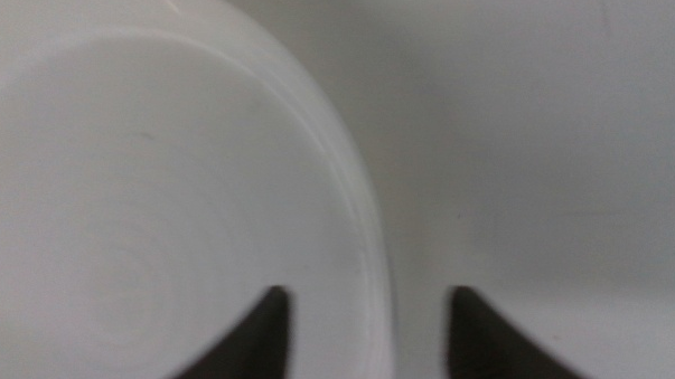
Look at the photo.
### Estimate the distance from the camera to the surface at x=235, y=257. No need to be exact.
15 centimeters

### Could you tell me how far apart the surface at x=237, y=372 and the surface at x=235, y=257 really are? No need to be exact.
8 centimeters

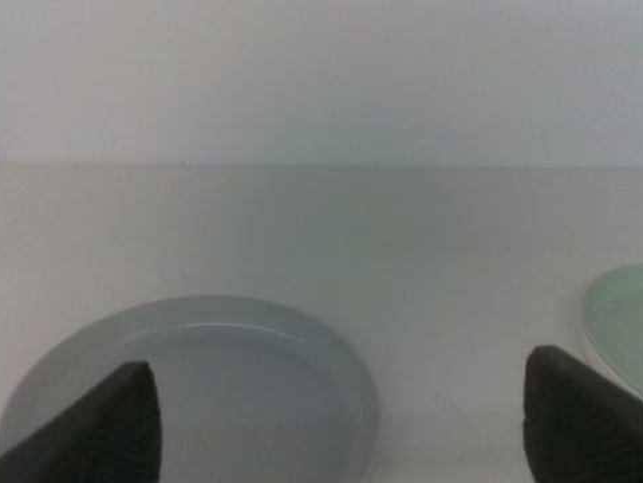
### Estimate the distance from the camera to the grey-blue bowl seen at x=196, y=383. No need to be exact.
34 centimeters

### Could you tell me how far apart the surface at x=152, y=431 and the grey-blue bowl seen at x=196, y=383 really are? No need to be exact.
24 centimeters

